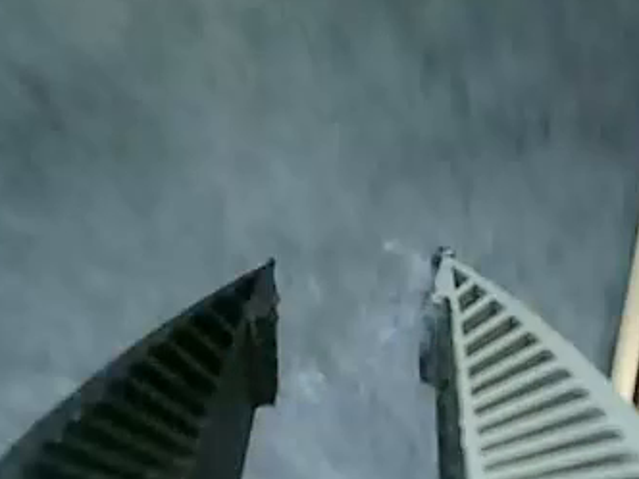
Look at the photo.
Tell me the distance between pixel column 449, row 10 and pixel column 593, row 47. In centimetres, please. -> 4.0 cm
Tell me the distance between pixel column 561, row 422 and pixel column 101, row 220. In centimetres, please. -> 16.4 cm
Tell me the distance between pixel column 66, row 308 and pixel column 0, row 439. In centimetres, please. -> 3.6 cm
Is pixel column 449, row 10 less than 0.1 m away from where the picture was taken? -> no
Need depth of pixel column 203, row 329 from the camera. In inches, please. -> 4.7 in
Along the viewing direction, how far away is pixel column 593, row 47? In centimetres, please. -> 23.0 cm
